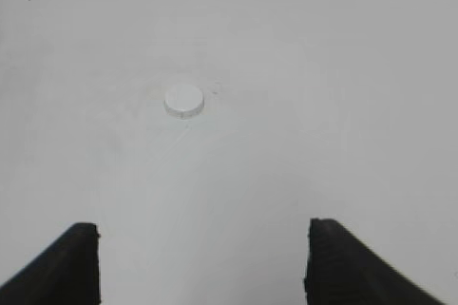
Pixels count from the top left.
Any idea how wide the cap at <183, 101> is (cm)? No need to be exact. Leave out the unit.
4
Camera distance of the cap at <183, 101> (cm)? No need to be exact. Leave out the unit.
47
